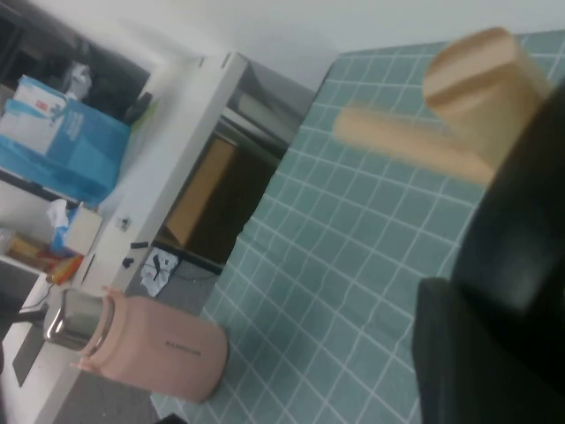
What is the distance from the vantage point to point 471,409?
0.067 m

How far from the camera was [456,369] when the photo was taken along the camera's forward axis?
79 mm

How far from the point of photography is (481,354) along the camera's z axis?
0.268ft

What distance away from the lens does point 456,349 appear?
0.085m

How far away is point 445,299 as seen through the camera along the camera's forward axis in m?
0.103

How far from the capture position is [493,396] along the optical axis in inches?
2.76

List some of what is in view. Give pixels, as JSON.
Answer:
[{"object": "pink tumbler", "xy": [151, 349]}, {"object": "headband", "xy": [521, 230]}, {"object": "blue box", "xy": [62, 141]}]

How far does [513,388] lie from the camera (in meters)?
0.072

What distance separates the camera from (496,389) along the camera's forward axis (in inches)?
2.83
